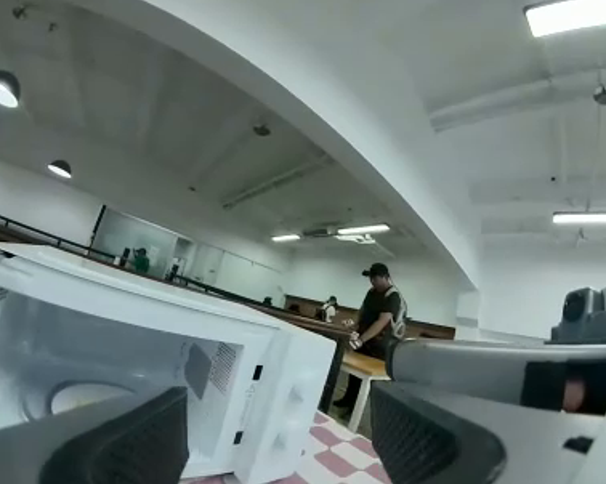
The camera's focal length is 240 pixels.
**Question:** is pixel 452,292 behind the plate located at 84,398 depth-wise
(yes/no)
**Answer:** yes

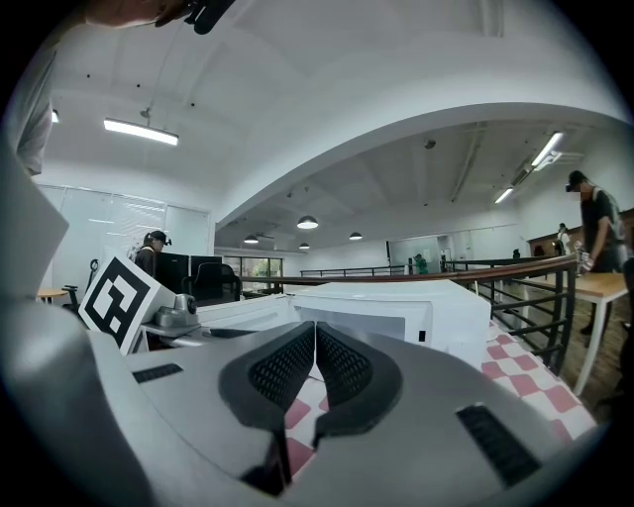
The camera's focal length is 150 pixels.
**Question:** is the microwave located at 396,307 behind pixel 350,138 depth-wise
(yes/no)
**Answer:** no

